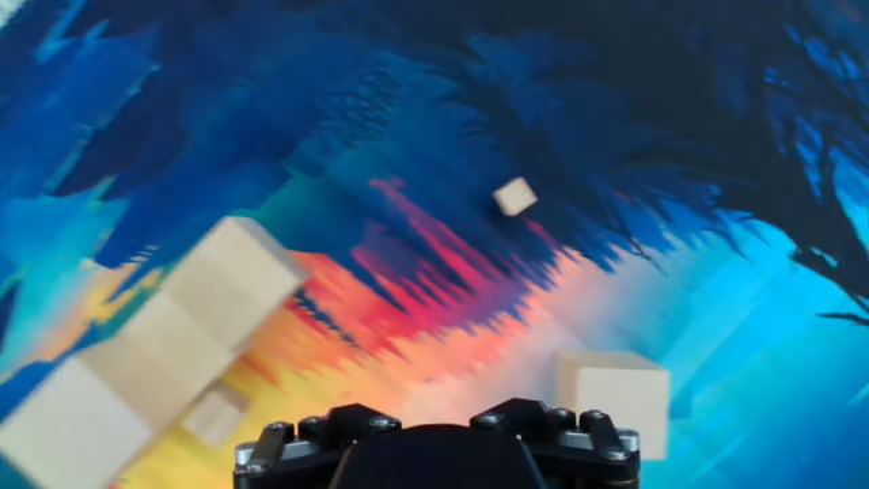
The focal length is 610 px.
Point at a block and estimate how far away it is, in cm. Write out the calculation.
Pixel: (513, 196)
Edge pixels: (499, 207), (530, 187)
Span in pixels = sqrt((530 - 499)^2 + (207 - 187)^2) = 37 px
Actual span: about 2.6 cm
Depth = focal length * actual span / span in pixels = 610 * 2.6 / 37 = 42.9 cm
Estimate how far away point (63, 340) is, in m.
0.433
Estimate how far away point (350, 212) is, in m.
0.443
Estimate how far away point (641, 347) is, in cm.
46.2
